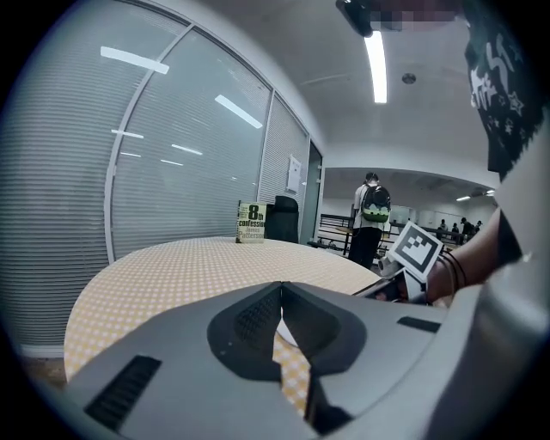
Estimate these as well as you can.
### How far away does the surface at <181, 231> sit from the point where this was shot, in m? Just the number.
0.70

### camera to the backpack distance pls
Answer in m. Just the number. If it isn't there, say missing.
1.23

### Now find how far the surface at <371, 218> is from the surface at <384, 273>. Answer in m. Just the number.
1.41

